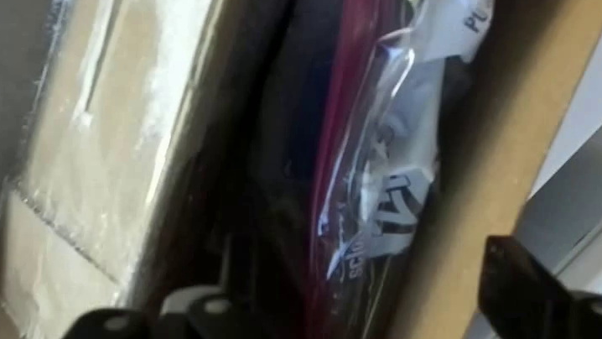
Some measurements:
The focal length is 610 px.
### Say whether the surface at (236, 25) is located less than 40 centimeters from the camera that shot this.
yes

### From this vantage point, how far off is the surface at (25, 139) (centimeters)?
25.3 centimeters

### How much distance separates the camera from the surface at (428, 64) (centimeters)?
20.7 centimeters

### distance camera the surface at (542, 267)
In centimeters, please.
14.5 centimeters

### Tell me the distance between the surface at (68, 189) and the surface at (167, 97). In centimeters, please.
6.2 centimeters

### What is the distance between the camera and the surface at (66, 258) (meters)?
0.216 meters

